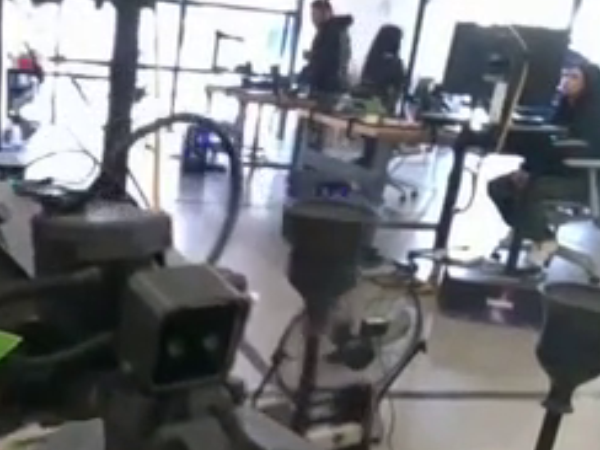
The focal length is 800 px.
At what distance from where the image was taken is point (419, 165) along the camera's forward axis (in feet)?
17.069

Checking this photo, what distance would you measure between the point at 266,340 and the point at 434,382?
70.5cm

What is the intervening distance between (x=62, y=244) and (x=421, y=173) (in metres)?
4.891

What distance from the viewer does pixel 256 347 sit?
3498 mm

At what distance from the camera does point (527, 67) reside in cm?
449.8

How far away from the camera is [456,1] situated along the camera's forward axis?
5.572 m

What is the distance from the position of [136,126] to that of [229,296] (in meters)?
1.064

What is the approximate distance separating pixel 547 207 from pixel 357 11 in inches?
69.79

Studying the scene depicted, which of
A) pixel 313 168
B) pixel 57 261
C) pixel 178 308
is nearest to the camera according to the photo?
pixel 178 308

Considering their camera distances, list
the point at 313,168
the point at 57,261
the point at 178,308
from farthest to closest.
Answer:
the point at 313,168
the point at 57,261
the point at 178,308

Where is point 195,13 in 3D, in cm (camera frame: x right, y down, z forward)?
(-70.1, -137.3, 535.7)

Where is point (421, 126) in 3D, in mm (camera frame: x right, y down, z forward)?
(641, -540, 4895)

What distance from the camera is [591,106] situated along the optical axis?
465.7 centimetres

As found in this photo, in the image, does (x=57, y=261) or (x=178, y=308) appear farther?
(x=57, y=261)

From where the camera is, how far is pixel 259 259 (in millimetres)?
4600

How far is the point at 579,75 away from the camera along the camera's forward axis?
4.615m

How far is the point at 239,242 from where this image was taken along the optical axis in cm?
488.9

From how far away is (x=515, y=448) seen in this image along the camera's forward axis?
2992mm

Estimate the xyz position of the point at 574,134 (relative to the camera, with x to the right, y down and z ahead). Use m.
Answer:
(1.357, -0.448, 4.659)

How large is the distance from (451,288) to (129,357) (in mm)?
4057

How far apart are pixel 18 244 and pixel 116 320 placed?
0.335ft

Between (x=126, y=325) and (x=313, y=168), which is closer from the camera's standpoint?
(x=126, y=325)

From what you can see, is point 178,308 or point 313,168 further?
point 313,168
